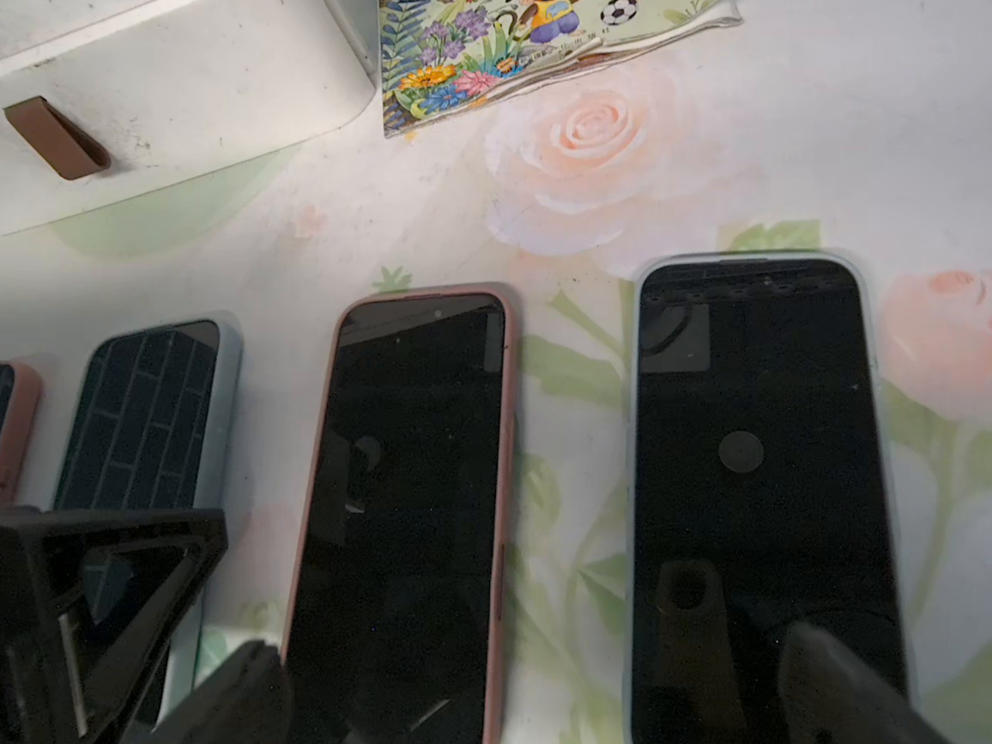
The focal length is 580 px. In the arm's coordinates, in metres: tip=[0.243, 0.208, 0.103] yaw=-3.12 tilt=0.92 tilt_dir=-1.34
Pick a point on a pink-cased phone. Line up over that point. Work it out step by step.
Pink-cased phone: pixel (410, 534)
Going straight down, the gripper lands at: (603, 640)
Error right in the image ≈ -0.063 m
Error up in the image ≈ 0.029 m
Image right, in the arm's axes = (cos(yaw), sin(yaw)) = (cos(-3.12), sin(-3.12)) = (-1.000, -0.022)
Image up, in the arm's axes = (-sin(yaw), cos(yaw)) = (0.022, -1.000)
Move = error right * image right + error up * image up = -0.063 * (-1.000, -0.022) + 0.029 * (0.022, -1.000) = (0.064, -0.028) m
New position = tip + move = (0.243, 0.208) + (0.064, -0.028) = (0.307, 0.180) m
Length of the move = sqrt(0.064^2 + (-0.028)^2) = 0.070 m
Lined up already (within 0.02 m)? 0.070 >= 0.02, so no
